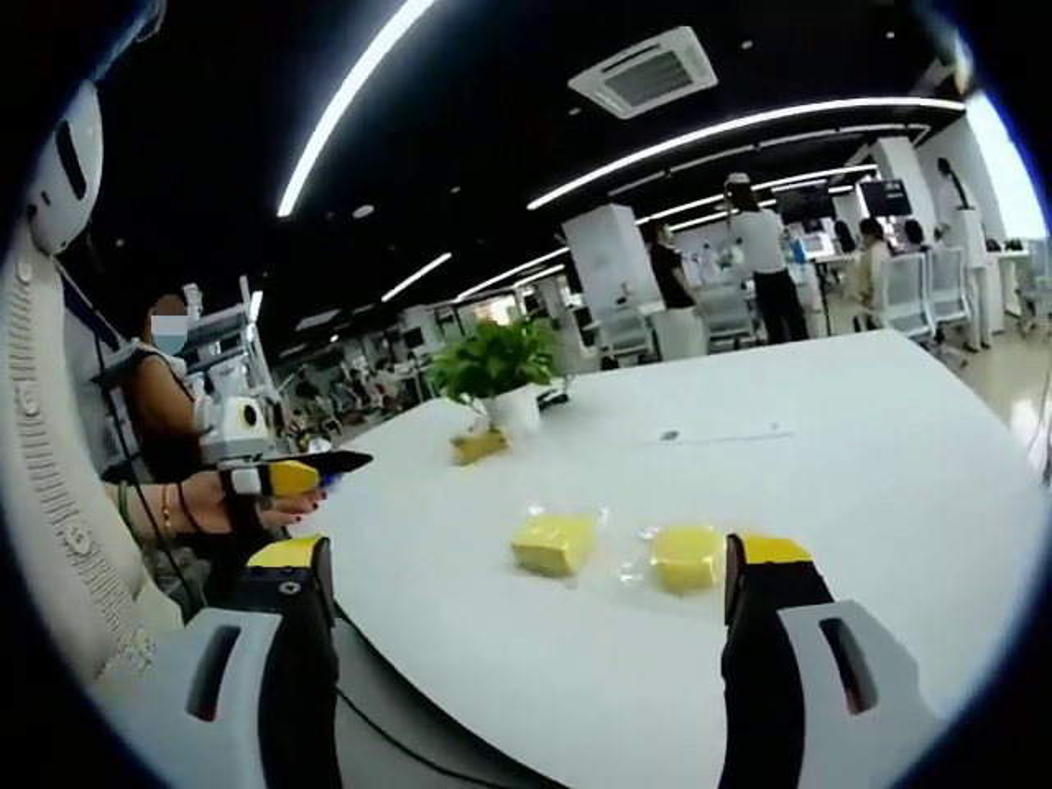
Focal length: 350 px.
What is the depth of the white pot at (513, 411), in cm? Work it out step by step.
Real span: about 12.5 cm
Edge pixels: (492, 422), (536, 407)
Span in the image = sqrt((536 - 492)^2 + (422 - 407)^2) = 46 px
Depth = focal length * real span / span in the image = 350 * 12.5 / 46 = 95.1 cm
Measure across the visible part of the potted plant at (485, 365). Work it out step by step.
Real span: about 30.4 cm
Edge pixels: (440, 353), (546, 382)
Span in the image = sqrt((546 - 440)^2 + (382 - 353)^2) = 110 px
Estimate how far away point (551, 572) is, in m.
0.39
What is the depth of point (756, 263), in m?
2.13
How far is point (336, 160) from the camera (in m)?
2.06
